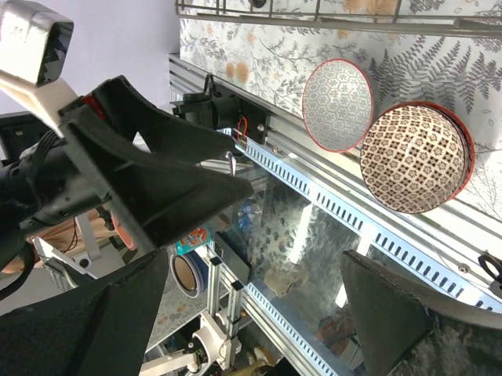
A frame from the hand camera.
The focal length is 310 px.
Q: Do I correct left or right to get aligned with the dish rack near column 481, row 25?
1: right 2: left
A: 1: right
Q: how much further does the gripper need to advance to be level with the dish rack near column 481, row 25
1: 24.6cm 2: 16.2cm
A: 1: 24.6cm
